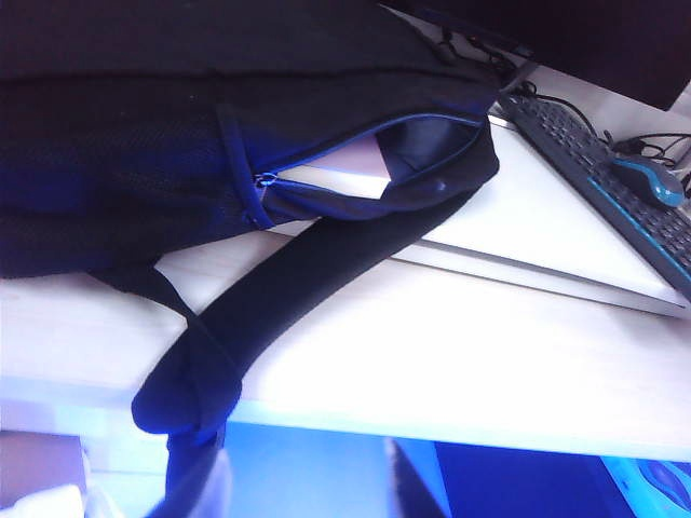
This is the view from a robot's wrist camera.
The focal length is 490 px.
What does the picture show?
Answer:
A dark bag with a partly open zipped pocket lies on a pale desk, with its strap hanging over the edge and a keyboard and mouse nearby.
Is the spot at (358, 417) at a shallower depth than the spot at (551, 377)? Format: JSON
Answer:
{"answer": true}
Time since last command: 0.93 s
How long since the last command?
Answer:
It has been 0.93 s since the last command.
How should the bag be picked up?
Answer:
Grip it firmly by the strap
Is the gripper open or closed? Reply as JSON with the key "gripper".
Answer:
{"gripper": "open"}
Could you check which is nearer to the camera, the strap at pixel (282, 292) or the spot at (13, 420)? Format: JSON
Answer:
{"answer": "strap at pixel (282, 292)"}
